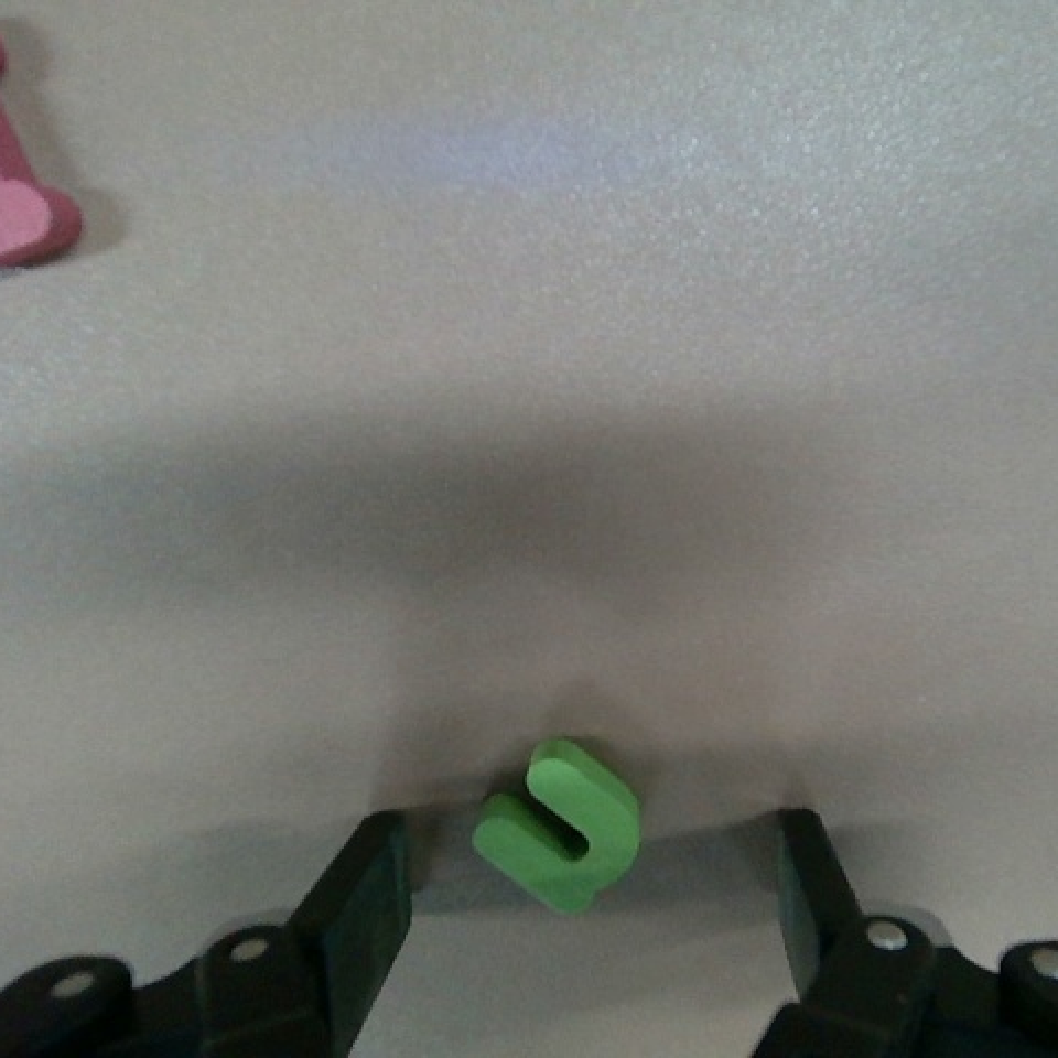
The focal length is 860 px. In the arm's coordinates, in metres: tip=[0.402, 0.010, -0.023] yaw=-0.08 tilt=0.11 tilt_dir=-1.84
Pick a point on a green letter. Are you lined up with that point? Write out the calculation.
Green letter: pixel (605, 836)
Spot straight below the gripper: (592, 843)
Error right in the image ≈ 0.005 m
Error up in the image ≈ 0.014 m
Image right, in the arm's axes = (cos(yaw), sin(yaw)) = (cos(-0.08), sin(-0.08)) = (0.997, -0.080)
Image up, in the arm's axes = (-sin(yaw), cos(yaw)) = (0.080, 0.997)
Move = error right × image right + error up × image up = 0.005 × (0.997, -0.080) + 0.014 × (0.080, 0.997) = (0.006, 0.014) m
Goal = tip + move = (0.402, 0.010) + (0.006, 0.014) = (0.408, 0.024) m
Distance to move = √(0.006² + 0.014²) = 0.015 m
Lined up (within 0.02 m)? 0.015 < 0.02, so yes
